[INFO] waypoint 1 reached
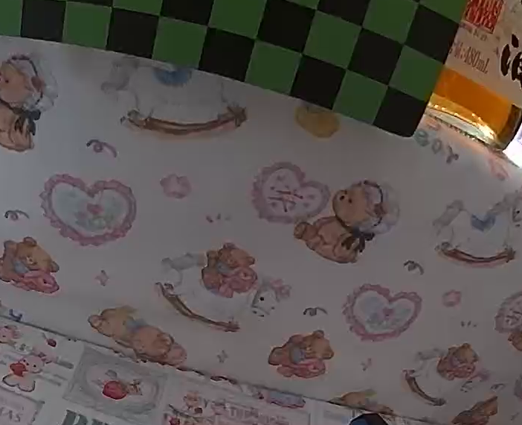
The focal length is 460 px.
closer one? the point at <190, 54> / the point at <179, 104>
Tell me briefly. The point at <190, 54>, it seems.
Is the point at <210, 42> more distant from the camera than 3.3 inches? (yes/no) Yes
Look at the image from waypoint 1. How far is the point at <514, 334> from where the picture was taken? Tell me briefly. Close to 8.1 inches.
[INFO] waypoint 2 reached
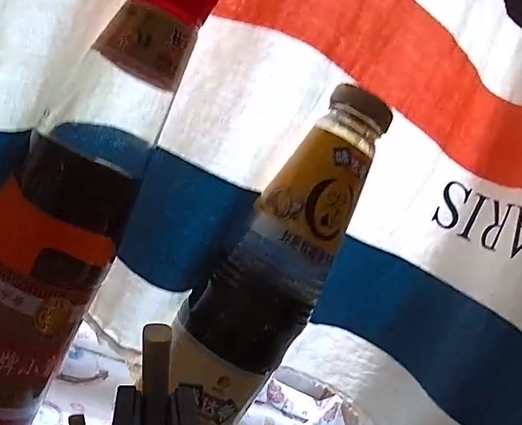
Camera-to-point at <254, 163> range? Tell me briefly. About 8.8 inches from the camera.
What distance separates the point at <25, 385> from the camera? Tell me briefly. The depth is 6.8 inches.
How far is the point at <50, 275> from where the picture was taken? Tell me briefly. Close to 6.6 inches.
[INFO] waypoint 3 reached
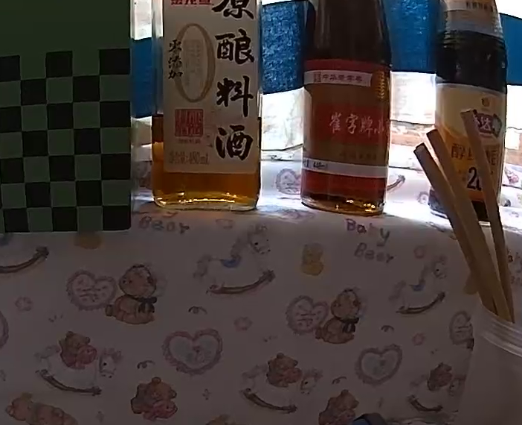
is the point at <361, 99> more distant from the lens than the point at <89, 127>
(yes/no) Yes
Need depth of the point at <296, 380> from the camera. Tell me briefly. About 11.2 inches from the camera.
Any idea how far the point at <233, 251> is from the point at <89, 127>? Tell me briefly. That's roughly 4.2 inches.
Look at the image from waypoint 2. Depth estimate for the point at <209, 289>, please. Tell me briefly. I'd say 8.5 inches.
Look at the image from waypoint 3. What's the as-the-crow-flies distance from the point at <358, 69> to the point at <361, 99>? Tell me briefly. roughly 0.8 inches
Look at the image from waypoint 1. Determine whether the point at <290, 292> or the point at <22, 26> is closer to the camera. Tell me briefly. The point at <22, 26> is in front.
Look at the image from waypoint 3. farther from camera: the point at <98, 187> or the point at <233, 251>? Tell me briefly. The more distant is the point at <233, 251>.
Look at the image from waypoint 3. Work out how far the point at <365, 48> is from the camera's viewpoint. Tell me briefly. 11.3 inches or so.
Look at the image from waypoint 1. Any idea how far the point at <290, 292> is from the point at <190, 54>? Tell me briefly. I'd say 4.2 inches.
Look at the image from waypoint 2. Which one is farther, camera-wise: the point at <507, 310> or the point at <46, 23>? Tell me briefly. I'd go with the point at <507, 310>.
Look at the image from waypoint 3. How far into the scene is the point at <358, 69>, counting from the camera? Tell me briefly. Roughly 11.3 inches.
